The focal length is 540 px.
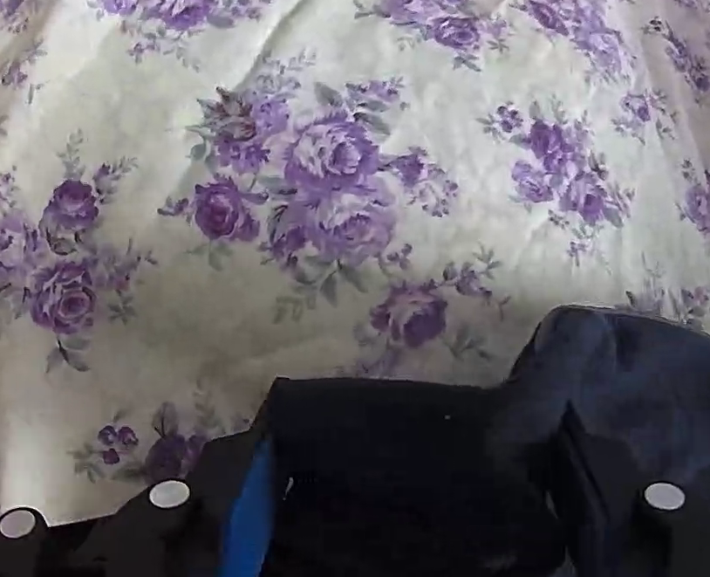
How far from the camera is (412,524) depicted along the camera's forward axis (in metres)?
0.114

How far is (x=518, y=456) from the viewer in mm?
108

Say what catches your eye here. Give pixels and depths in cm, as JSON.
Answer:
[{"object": "floral bed", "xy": [160, 125], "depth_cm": 14.5}]

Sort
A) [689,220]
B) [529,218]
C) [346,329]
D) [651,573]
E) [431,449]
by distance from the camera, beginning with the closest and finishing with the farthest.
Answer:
1. [651,573]
2. [431,449]
3. [346,329]
4. [529,218]
5. [689,220]

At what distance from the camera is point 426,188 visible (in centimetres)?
15.8

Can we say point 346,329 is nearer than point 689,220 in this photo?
Yes

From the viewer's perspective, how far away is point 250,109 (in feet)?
0.504

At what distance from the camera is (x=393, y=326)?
14.4cm

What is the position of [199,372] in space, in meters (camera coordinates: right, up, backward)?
(-0.039, -0.021, -0.130)

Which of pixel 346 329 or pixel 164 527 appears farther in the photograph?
pixel 346 329

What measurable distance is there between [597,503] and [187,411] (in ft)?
0.312

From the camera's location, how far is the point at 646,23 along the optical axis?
0.786ft

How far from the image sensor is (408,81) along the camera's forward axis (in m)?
0.169

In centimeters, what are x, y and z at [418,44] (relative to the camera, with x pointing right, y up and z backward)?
(2.1, 8.6, -17.5)

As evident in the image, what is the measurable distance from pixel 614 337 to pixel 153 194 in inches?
5.33

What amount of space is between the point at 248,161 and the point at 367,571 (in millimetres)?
113

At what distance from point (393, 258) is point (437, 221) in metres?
0.019

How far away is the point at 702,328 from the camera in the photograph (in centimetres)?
18.7
